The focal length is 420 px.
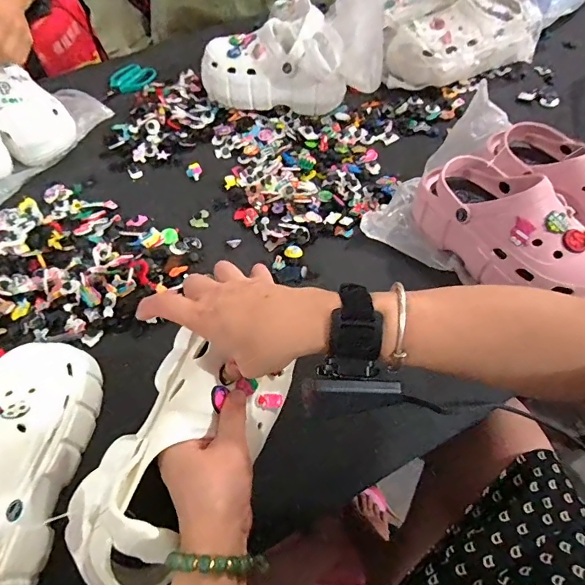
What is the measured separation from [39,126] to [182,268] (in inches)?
14.71

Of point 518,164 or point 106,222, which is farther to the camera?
point 106,222

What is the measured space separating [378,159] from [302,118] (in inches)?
6.31

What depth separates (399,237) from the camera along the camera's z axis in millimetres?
551

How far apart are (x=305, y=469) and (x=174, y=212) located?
621mm

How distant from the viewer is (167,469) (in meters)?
0.311

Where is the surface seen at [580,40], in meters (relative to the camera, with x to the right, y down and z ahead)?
(0.582, -0.506, 0.834)

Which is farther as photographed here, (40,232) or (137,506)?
(40,232)

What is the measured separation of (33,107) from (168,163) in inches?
8.81

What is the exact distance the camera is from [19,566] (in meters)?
0.349

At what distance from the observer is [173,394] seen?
0.349m

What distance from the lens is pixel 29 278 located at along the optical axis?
0.574 m

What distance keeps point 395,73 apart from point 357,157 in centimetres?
25.1

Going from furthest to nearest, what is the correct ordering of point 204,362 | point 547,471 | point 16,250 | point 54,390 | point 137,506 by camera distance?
point 16,250
point 547,471
point 54,390
point 204,362
point 137,506

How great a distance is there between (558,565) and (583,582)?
27 mm

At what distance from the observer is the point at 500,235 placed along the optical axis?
1.516ft

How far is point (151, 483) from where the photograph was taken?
0.310 m

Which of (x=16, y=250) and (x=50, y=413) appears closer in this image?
(x=50, y=413)

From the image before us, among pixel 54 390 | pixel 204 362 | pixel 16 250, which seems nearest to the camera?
pixel 204 362

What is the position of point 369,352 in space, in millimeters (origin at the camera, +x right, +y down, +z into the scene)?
(54, 42, 284)

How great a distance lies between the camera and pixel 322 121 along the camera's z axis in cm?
72.7

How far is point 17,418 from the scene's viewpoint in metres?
0.375

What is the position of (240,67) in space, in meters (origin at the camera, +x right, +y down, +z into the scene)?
(-0.082, -0.365, 0.702)
